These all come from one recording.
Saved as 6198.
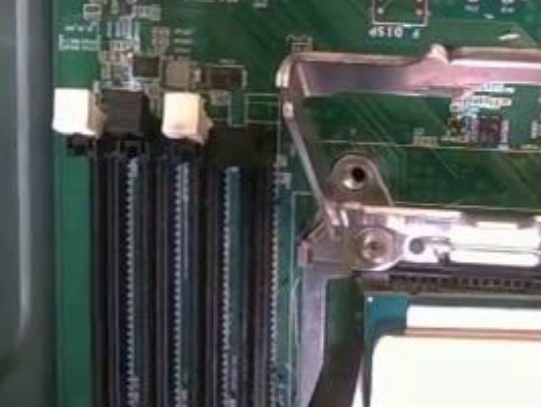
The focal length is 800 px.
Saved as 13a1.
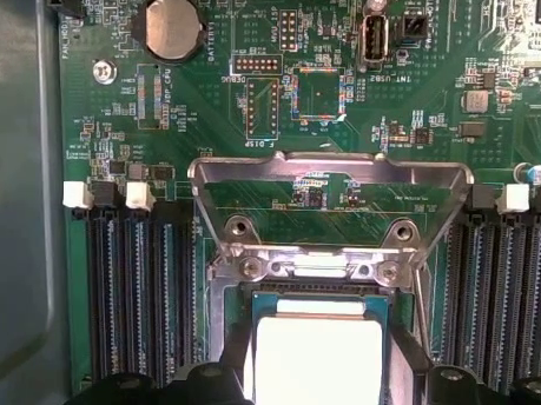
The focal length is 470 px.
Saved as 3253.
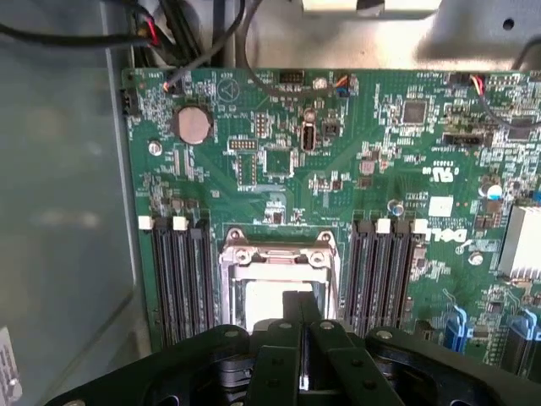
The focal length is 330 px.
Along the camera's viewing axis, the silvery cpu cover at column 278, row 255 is 20.5 centimeters out.
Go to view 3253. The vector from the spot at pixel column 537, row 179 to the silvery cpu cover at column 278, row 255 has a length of 15.4 centimeters.
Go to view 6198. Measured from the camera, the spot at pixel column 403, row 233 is 15.2 centimeters away.
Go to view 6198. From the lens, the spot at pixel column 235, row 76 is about 16.0 centimeters away.
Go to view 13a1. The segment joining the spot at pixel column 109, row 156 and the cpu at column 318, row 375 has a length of 10.3 centimeters.
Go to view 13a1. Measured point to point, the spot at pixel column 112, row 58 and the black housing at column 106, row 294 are 8.1 centimeters apart.
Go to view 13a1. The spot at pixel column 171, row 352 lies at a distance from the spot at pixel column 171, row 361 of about 0.3 centimeters.
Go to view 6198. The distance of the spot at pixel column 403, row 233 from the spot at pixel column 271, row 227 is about 2.7 centimeters.
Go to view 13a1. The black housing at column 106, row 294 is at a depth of 16.2 centimeters.
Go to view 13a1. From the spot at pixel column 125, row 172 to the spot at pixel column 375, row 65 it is 9.1 centimeters.
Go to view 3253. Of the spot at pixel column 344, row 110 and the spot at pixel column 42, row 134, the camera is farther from the spot at pixel column 344, row 110.
